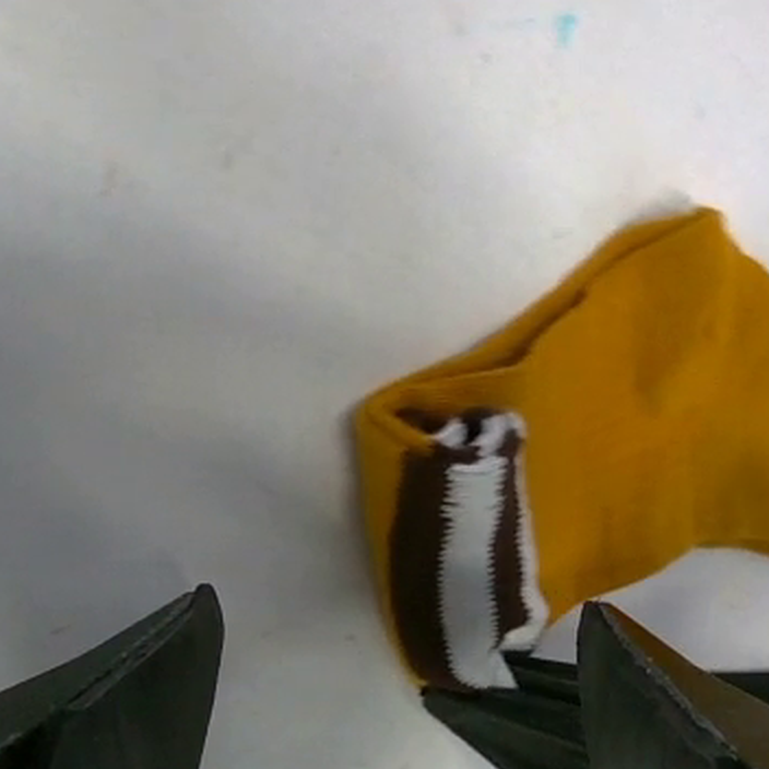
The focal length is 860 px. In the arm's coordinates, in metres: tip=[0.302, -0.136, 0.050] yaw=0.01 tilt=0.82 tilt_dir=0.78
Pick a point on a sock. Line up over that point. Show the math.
Sock: at (676, 405)
Spot straight below the gripper: (285, 543)
Error right in the image: about 0.109 m
Error up in the image: about 0.018 m
Image right, in the arm's axes = (cos(yaw), sin(yaw)) = (cos(0.01), sin(0.01)) = (1.000, 0.010)
Image up, in the arm's axes = (-sin(yaw), cos(yaw)) = (-0.010, 1.000)
Move = error right * image right + error up * image up = 0.109 * (1.000, 0.010) + 0.018 * (-0.010, 1.000) = (0.109, 0.019) m
Goal = tip + move = (0.302, -0.136) + (0.109, 0.019) = (0.411, -0.117) m
Distance to move = sqrt(0.109^2 + 0.019^2) = 0.111 m
Lined up before moving (within 0.02 m)? 0.111 >= 0.02, so no
